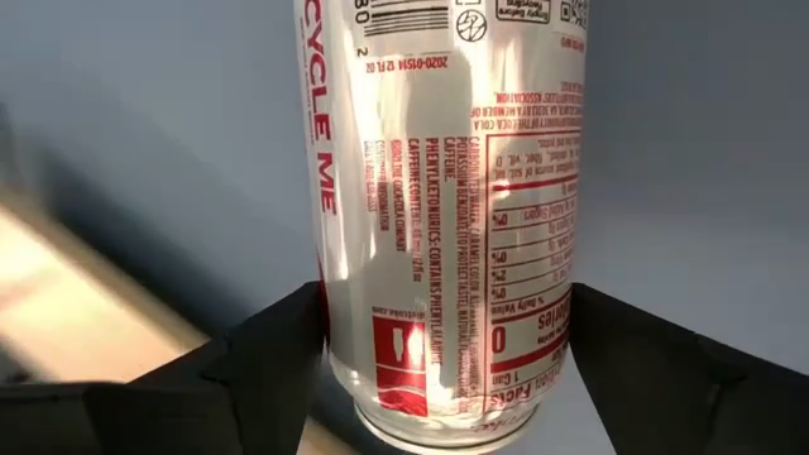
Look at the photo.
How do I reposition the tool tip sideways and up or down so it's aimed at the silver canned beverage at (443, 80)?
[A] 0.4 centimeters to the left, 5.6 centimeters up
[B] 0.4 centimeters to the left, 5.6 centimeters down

[A]

